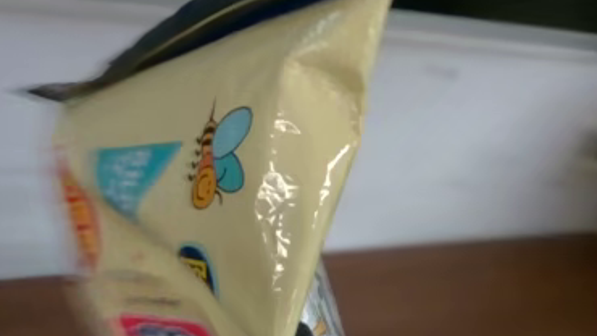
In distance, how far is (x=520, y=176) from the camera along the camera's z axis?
926 mm

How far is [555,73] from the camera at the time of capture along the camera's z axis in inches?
31.62

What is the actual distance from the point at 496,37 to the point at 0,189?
0.664 meters

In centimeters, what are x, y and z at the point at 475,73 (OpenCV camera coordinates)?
(24.9, -13.3, 74.4)

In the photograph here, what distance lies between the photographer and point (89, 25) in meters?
0.521

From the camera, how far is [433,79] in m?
0.723

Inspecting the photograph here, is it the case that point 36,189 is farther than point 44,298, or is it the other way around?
point 44,298

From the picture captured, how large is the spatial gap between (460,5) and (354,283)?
439mm

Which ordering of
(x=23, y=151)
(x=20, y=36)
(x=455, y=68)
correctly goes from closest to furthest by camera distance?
(x=20, y=36), (x=23, y=151), (x=455, y=68)

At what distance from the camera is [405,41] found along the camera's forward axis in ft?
2.204

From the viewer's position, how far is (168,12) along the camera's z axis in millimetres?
543

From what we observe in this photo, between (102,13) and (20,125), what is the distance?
0.153m

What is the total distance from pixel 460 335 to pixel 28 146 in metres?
0.647

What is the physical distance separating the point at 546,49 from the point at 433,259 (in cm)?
38.9

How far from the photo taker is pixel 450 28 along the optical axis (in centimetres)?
70.7

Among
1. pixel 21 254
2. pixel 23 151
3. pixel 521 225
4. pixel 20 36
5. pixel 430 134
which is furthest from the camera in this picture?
pixel 521 225

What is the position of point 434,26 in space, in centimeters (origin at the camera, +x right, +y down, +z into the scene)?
(18.0, -18.7, 69.7)

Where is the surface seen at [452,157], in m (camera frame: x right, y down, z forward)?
(0.242, -0.016, 0.833)

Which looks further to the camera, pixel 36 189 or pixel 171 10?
pixel 36 189

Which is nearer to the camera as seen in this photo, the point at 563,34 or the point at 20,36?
the point at 20,36

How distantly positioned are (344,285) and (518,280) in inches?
13.23

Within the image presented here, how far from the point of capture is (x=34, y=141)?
57.0 centimetres

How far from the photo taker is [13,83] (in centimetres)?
52.7
